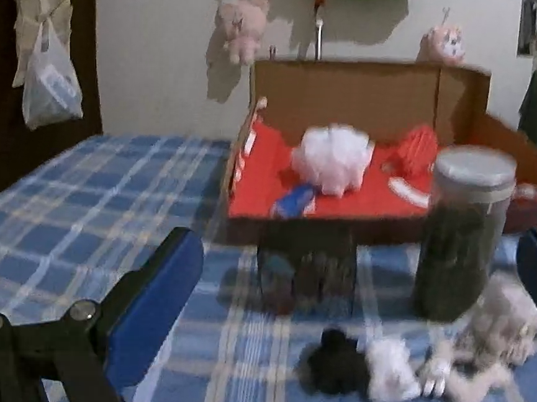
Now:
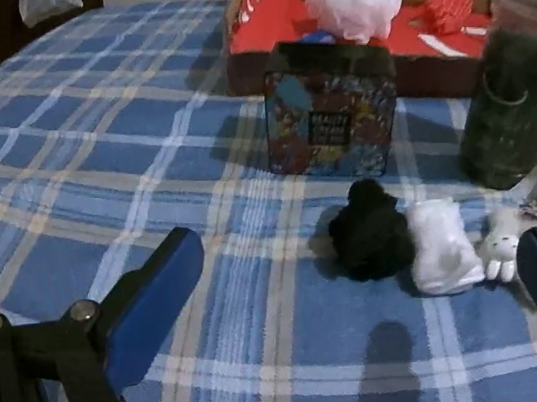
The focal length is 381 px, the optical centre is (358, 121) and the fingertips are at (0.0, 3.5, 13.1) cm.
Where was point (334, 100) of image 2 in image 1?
[309, 270]
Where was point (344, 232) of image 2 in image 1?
[319, 363]
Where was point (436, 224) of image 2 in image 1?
[386, 357]
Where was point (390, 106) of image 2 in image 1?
[351, 271]
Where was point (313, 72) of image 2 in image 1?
[292, 250]
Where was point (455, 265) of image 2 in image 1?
[396, 386]
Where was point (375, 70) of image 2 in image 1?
[338, 251]
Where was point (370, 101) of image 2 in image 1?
[336, 270]
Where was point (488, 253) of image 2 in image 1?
[425, 376]
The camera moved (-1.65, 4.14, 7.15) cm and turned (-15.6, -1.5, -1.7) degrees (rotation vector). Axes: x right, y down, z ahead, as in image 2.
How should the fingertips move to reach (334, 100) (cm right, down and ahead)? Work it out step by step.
Same point in image 1: (309, 270)
Lens distortion: too large to triangulate
Depth ≈ 19.5 cm
Right of the camera = (x - centre x) * depth / focal length = (334 - 358) * 19.5 / 381 = -1.2 cm
Down from the camera = (y - centre y) * depth / focal length = (100 - 121) * 19.5 / 381 = -1.1 cm
From the fingertips = (right, down, depth) - fingertips = (-1.2, -1.1, 19.5) - (0.0, 3.5, 13.1) = (-1.2, -4.6, 6.4) cm
Is that point where the fingertips would close? no
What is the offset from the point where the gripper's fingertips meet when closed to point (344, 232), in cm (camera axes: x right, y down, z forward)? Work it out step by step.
Same point in image 1: (319, 363)
Lens distortion: too large to triangulate
Depth ≈ 15.9 cm
Right of the camera = (x - centre x) * depth / focal length = (344 - 358) * 15.9 / 381 = -0.6 cm
Down from the camera = (y - centre y) * depth / focal length = (232 - 121) * 15.9 / 381 = 4.6 cm
From the fingertips = (right, down, depth) - fingertips = (-0.6, 4.6, 15.9) - (0.0, 3.5, 13.1) = (-0.6, 1.1, 2.8) cm
Is that point where the fingertips would close? no
